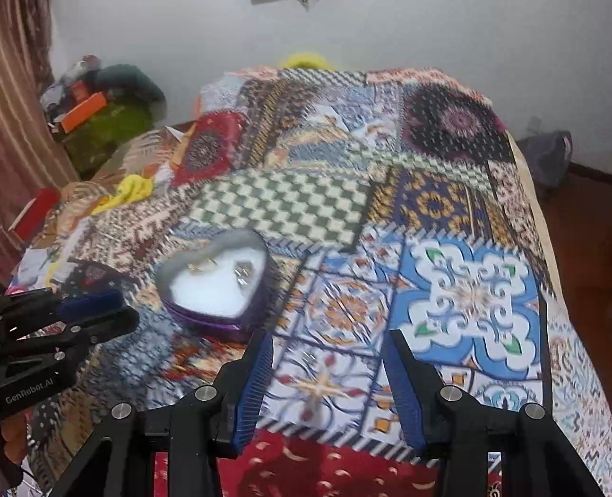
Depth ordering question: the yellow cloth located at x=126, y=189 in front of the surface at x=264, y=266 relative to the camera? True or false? False
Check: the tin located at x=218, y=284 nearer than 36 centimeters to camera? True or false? True
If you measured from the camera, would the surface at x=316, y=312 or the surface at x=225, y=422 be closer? The surface at x=225, y=422
